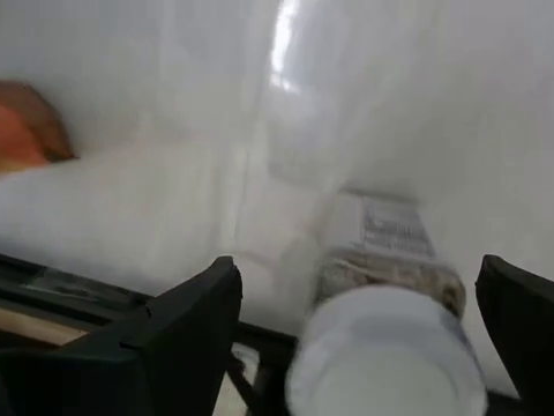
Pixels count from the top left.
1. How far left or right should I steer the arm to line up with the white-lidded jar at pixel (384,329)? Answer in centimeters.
0.2 right
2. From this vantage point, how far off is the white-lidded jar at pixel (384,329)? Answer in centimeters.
7.4
